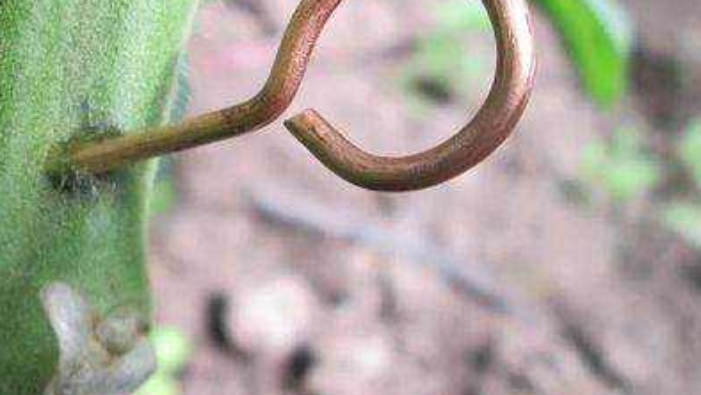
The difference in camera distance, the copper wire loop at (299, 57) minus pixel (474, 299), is -19.1 cm.
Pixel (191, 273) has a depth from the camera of 34.0 cm.
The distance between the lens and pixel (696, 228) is 37.4 cm.
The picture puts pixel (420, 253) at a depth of 35.4 cm.
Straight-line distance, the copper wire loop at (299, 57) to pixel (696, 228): 24.4 cm.
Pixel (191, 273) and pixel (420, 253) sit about 4.6 cm from each other.
